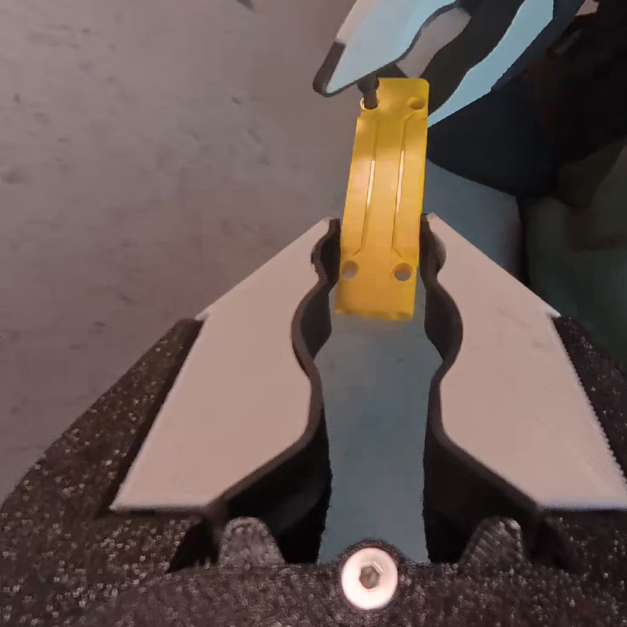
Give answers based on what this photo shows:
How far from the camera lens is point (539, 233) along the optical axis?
28.5 cm

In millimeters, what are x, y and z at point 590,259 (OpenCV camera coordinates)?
(153, -30, 243)

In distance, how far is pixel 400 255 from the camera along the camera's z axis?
14.0 cm

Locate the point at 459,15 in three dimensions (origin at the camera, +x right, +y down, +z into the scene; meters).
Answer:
(0.059, -0.119, 0.175)

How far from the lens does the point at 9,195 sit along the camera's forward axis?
0.14 meters

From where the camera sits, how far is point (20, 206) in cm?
14.0

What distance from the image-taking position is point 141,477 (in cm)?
7.3

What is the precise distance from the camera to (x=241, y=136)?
0.19m

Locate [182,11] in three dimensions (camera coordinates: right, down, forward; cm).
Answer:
(-5.1, -12.4, 19.6)

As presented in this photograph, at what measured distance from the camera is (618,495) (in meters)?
0.06

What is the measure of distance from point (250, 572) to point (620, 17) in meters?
0.41

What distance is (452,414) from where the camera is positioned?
0.07m

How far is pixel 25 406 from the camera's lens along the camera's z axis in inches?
5.00
